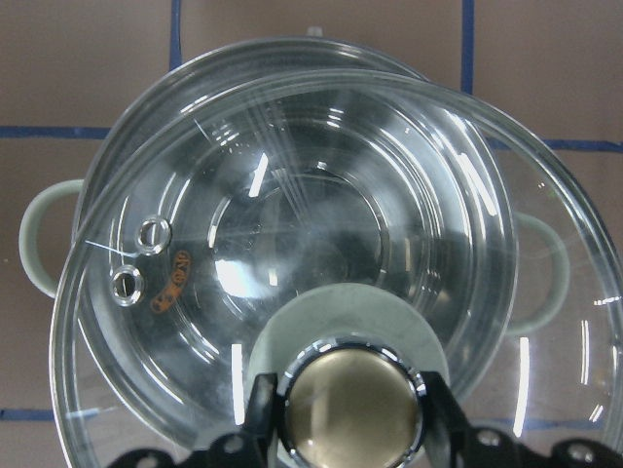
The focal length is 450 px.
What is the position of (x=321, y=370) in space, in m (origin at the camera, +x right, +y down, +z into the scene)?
(0.003, 0.042, 0.139)

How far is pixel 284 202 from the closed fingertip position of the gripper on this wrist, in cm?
11.4

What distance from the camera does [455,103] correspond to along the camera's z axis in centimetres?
19.5

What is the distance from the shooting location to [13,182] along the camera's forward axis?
36.9 centimetres

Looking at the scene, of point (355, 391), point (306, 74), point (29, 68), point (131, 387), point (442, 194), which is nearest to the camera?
point (355, 391)

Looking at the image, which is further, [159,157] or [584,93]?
[584,93]

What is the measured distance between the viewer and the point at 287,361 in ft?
0.52

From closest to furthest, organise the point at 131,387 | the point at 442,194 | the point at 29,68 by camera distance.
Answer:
the point at 131,387, the point at 442,194, the point at 29,68

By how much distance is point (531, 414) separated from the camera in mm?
378

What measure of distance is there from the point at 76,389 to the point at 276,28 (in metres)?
0.30

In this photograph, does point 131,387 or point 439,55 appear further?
point 439,55

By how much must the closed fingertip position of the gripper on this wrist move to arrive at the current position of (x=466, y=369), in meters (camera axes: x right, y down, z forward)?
(0.074, 0.018, 0.094)

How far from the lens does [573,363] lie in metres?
0.38

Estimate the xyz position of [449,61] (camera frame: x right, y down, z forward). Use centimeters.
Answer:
(11.1, -14.1, 37.1)

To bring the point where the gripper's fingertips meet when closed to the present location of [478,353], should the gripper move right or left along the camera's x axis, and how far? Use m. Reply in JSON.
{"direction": "right", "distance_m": 0.081}

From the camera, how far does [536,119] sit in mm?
372

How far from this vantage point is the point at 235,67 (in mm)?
237

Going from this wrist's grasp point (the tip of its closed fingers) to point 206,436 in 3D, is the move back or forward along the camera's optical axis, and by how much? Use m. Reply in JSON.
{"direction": "forward", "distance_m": 0.069}

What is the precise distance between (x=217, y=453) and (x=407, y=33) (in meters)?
0.35

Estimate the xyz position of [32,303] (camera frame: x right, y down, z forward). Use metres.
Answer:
(-0.231, 0.057, 0.371)

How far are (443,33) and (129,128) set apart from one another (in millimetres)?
266

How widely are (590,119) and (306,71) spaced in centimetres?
29.6

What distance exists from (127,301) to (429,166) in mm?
163

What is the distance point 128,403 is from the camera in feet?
0.70

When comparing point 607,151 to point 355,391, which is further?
point 607,151

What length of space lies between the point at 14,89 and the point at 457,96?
1.167 feet

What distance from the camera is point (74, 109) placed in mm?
368
